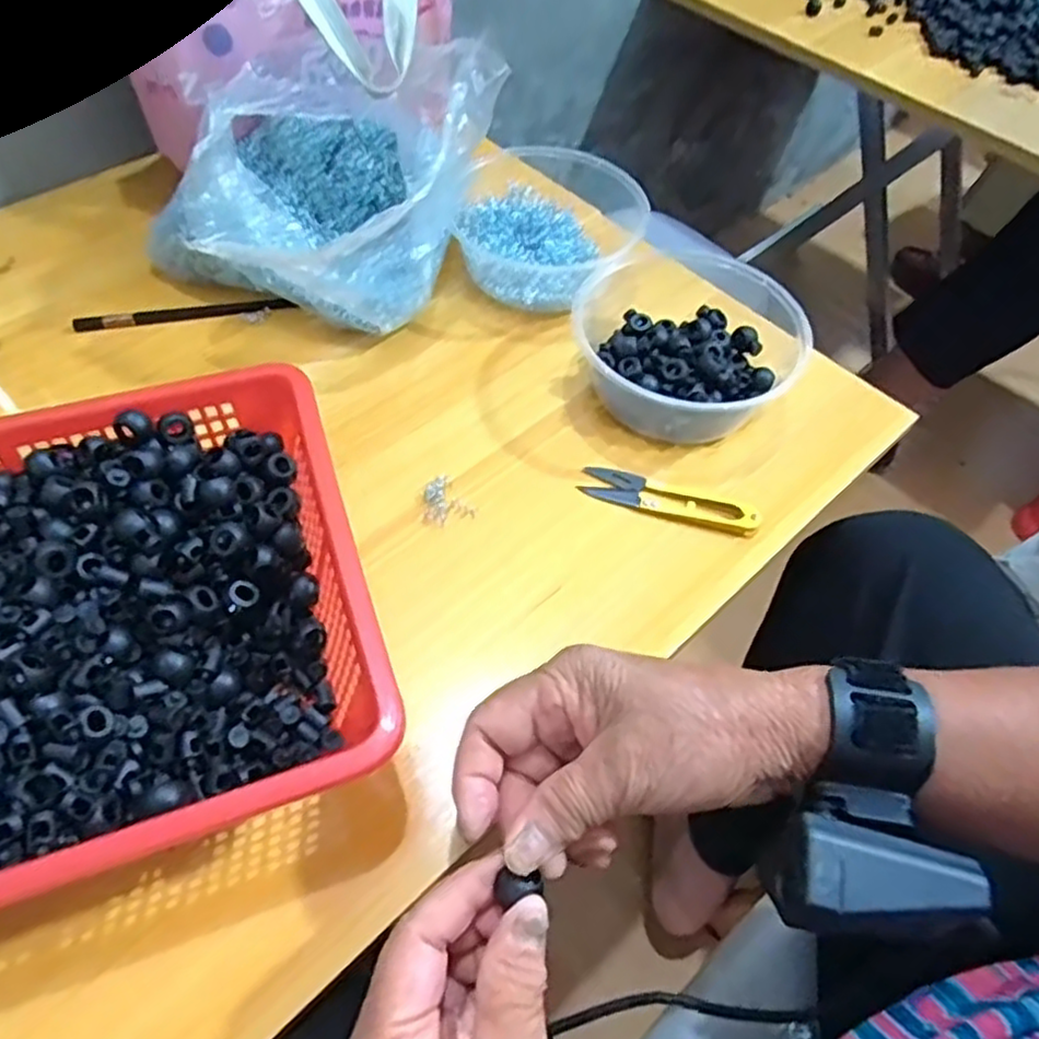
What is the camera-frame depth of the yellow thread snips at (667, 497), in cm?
44.0
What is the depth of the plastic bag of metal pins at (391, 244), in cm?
49.0
